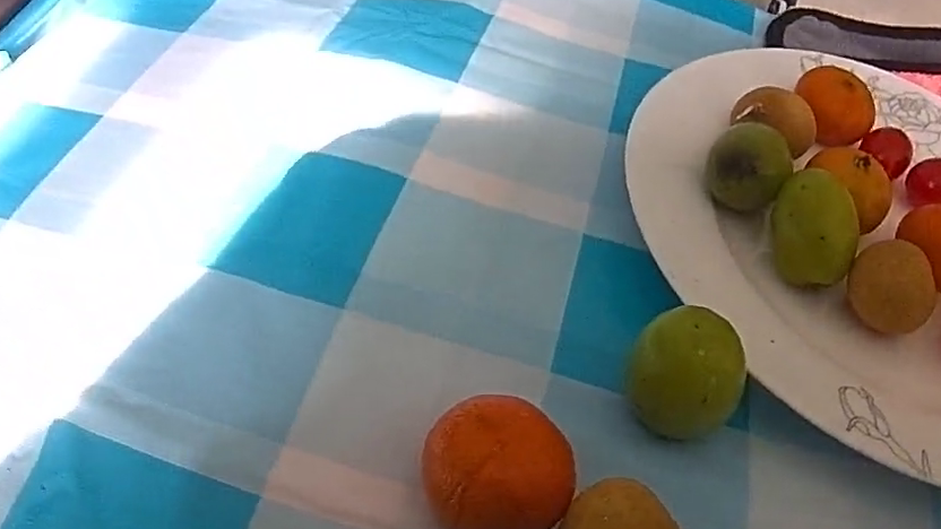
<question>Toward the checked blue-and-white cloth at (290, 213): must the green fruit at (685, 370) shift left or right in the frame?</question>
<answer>Left.</answer>
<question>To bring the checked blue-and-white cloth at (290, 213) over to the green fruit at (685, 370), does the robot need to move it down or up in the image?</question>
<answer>Down.</answer>
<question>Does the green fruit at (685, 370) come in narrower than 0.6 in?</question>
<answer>No.</answer>
